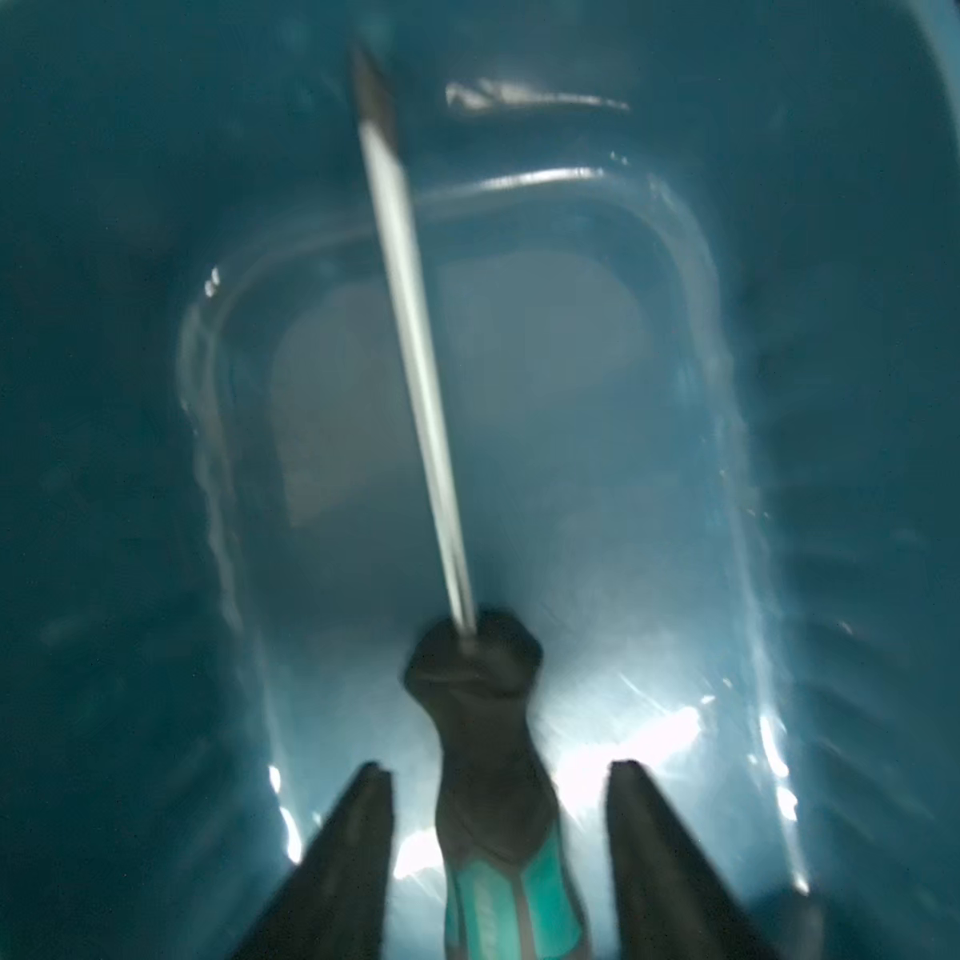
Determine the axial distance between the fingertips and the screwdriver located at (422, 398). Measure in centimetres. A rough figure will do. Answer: 6 centimetres
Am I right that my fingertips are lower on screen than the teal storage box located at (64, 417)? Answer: yep
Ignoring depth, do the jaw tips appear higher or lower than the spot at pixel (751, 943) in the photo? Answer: higher
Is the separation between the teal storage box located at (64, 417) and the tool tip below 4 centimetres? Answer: nope
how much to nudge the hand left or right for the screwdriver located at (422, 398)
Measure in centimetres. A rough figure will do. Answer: 2 centimetres to the left
